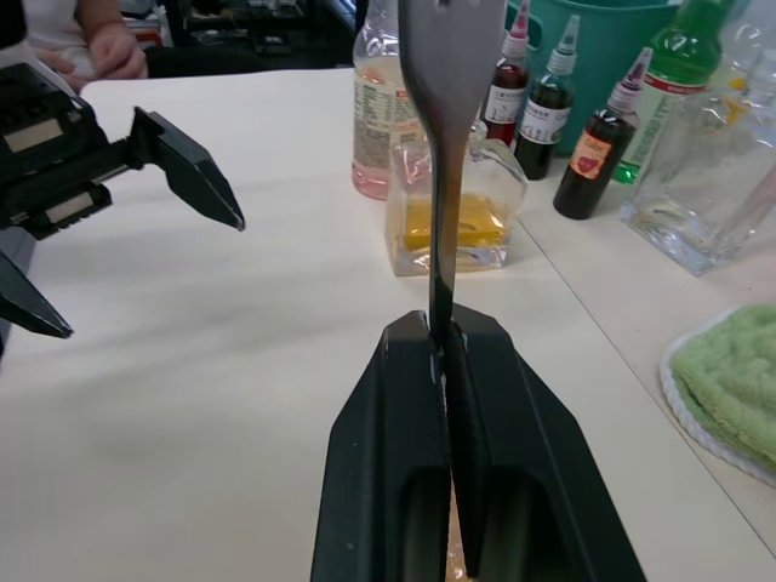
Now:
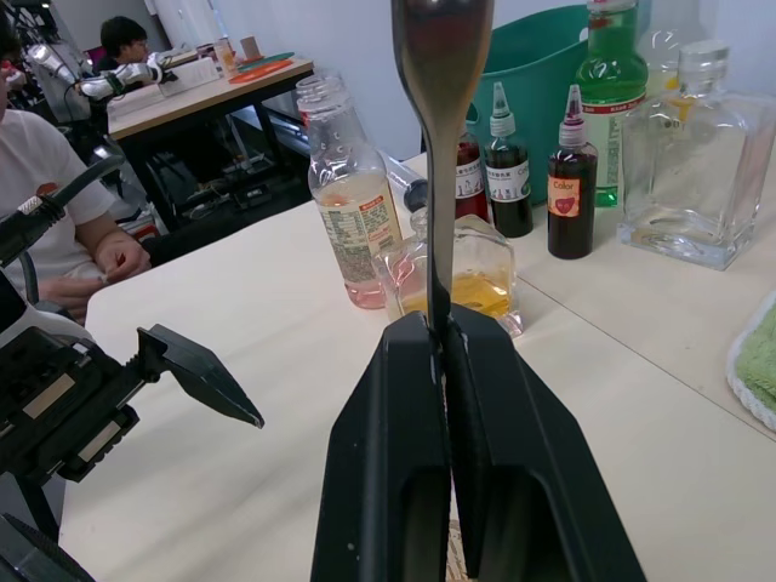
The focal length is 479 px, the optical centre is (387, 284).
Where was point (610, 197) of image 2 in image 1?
[628, 174]
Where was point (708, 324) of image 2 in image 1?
[664, 317]
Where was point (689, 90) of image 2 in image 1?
[750, 96]
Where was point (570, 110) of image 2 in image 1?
[633, 73]
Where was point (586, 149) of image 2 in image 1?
[629, 118]
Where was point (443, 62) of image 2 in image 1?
moved
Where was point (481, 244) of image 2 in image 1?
[499, 171]
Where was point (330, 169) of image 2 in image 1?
[381, 41]
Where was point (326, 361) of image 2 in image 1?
[313, 230]
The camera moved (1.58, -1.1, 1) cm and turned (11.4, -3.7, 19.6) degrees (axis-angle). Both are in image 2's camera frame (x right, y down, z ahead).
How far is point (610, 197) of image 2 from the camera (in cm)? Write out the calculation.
Same point in image 1: (628, 174)
Lens distortion: small
Corrected for the turn = (628, 174) rotated by (-11.4, 3.7, -19.6) degrees = (621, 189)
Parallax in x = 621 − 610 = 11 px
Pixels from centre = 621 − 387 = 234 px
Depth = (focal length × move right − pixels from centre × move ahead) / parallax = (479 × 1.58 − 234 × 1) / 11 = (756.82 − 234) / 11 = 522.82 / 11 = 47.5 cm
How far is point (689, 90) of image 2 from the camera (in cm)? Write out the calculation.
Same point in image 1: (750, 96)
Lens distortion: small
Corrected for the turn = (750, 96) rotated by (-11.4, 3.7, -19.6) degrees = (702, 82)
Parallax in x = 702 − 689 = 13 px
Pixels from centre = 702 − 387 = 315 px
Depth = (focal length × move right − pixels from centre × move ahead) / parallax = (479 × 1.58 − 315 × 1) / 13 = (756.82 − 315) / 13 = 441.82 / 13 = 34.0 cm
